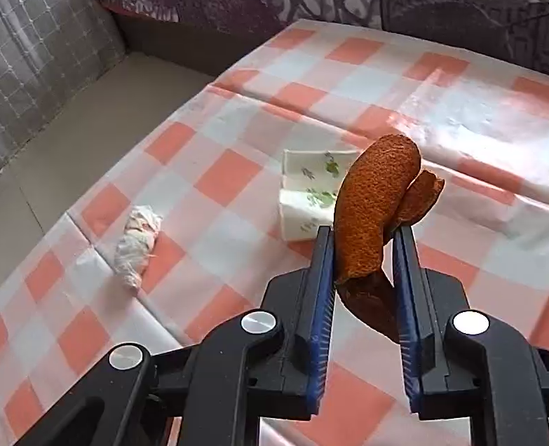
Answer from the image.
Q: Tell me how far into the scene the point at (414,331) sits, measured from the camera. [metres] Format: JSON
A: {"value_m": 0.077}
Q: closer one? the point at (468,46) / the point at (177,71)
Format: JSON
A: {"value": "point at (468,46)"}
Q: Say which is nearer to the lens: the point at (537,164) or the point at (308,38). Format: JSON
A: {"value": "point at (537,164)"}
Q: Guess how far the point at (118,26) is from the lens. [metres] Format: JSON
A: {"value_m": 1.299}
